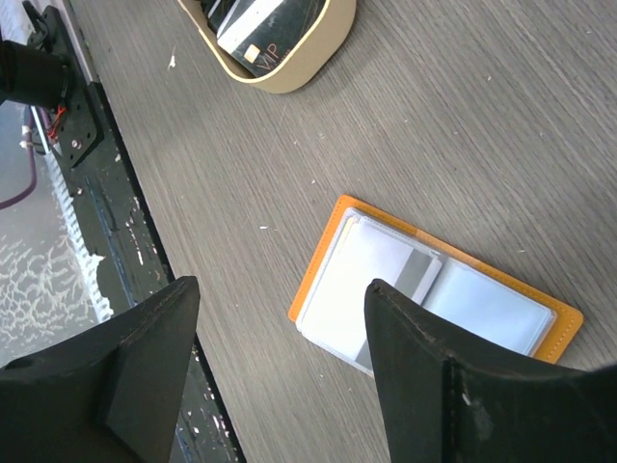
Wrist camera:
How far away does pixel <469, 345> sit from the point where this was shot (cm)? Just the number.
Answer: 9
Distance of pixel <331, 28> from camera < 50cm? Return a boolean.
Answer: true
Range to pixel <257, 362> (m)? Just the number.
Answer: 0.34
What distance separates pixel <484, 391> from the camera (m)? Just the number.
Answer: 0.06
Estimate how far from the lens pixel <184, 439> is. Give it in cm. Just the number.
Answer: 39
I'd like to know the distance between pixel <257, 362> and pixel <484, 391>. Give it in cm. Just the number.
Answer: 30
